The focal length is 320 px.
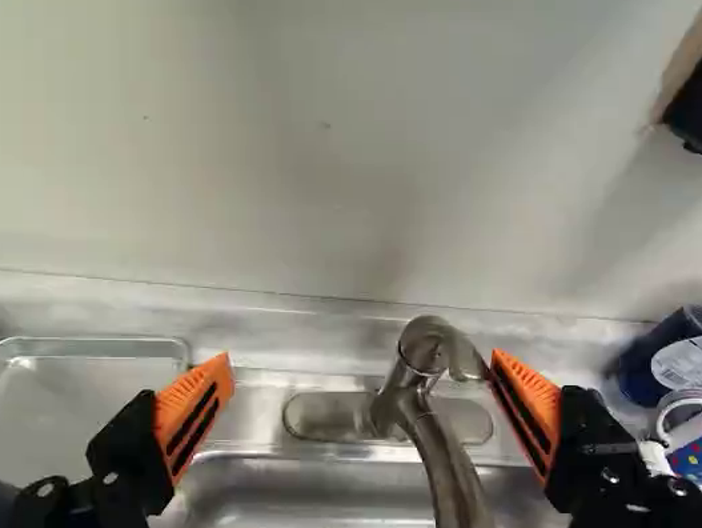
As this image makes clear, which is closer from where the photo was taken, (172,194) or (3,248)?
(172,194)

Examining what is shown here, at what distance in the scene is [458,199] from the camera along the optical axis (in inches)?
11.51

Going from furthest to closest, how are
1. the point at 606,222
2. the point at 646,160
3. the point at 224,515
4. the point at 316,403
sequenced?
the point at 224,515
the point at 316,403
the point at 606,222
the point at 646,160

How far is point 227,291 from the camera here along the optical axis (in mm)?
378

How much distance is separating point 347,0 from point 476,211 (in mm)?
191

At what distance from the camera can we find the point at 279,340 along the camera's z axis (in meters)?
0.406

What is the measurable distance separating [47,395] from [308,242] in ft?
1.232

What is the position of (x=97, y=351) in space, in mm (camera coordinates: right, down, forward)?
(-319, 111, 395)

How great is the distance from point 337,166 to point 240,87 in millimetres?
87

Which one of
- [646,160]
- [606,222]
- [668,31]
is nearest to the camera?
[668,31]

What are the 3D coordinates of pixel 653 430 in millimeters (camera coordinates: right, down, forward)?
(364, 199, 358)

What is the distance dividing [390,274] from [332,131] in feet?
0.552

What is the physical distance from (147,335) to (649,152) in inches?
21.52

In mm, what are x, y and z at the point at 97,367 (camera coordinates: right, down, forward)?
(-317, 130, 391)

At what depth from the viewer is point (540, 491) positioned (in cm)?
39.2

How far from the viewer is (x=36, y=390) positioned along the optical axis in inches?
14.50

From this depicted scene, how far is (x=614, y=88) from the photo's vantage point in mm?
227

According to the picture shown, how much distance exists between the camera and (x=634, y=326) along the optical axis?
0.416 metres

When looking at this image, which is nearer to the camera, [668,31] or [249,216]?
[668,31]

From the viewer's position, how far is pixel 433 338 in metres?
0.243

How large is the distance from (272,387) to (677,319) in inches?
19.14

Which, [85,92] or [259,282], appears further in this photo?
[259,282]

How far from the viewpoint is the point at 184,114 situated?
0.244 metres
